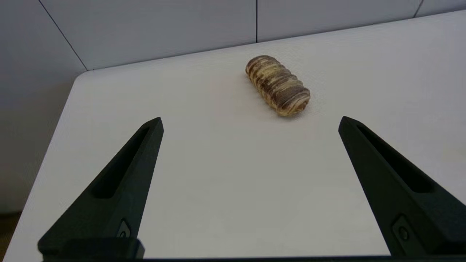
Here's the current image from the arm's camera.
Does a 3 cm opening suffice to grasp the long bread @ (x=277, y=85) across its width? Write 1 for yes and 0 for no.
0

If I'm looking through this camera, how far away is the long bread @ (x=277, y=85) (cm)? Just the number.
40.7

